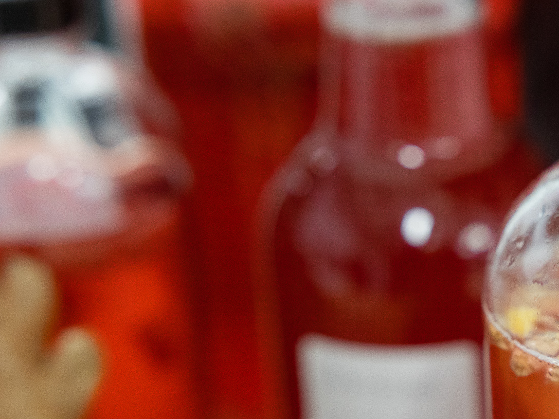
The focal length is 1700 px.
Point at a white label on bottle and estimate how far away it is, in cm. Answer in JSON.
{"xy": [389, 405], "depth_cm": 40.7}
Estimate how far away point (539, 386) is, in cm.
31.4
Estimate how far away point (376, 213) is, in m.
0.410
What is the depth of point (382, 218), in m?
0.409
